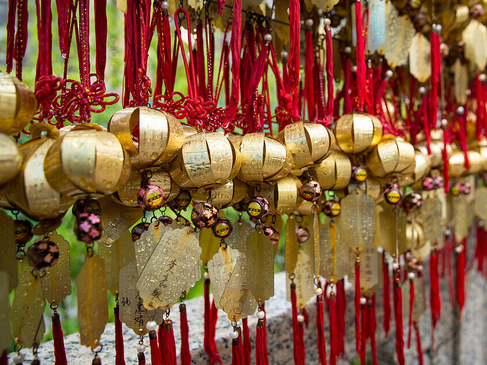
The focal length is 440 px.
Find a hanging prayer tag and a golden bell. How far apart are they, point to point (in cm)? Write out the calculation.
Hanging prayer tag: at (92, 301), depth: about 26.4 cm
Golden bell: at (35, 180), depth: about 21.8 cm
Gap in the image plane: about 7.5 cm
Depth gap = 26.4 - 21.8 = 4.6 cm
Distance = sqrt(gap in the image plane^2 + depth gap^2) = sqrt(7.5^2 + 4.6^2) = 8.8 cm
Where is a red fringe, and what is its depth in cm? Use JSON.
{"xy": [100, 22], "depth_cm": 30.0}
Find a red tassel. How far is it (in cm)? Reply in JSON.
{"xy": [360, 53], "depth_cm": 34.7}
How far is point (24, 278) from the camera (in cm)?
25.4
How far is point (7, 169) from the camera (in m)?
0.212
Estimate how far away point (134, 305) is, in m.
0.270
